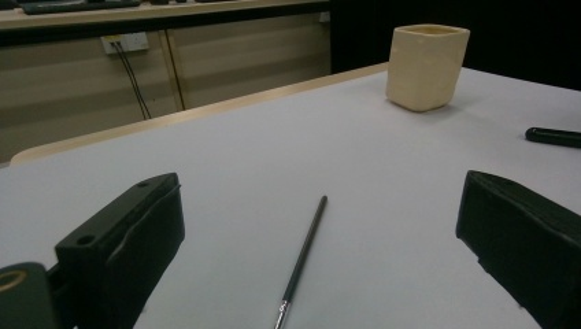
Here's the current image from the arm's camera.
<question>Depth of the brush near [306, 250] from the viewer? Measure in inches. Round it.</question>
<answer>9</answer>
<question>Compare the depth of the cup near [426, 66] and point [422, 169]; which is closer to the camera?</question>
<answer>point [422, 169]</answer>
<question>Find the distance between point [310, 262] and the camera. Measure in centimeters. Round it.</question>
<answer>22</answer>
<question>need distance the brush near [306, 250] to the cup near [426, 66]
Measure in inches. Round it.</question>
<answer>12</answer>
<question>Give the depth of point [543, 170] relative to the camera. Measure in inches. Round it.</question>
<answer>12</answer>
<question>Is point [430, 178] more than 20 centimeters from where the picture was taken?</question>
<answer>Yes</answer>
